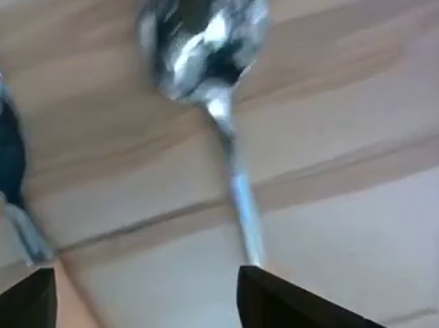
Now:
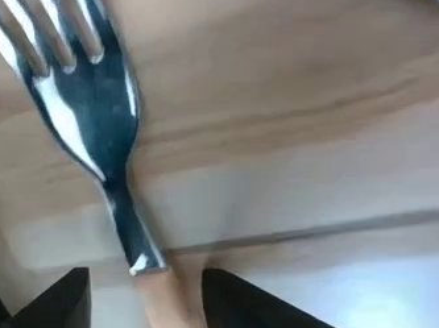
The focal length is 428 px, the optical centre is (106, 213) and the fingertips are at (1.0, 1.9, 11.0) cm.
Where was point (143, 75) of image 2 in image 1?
[25, 131]
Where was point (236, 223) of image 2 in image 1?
[100, 223]
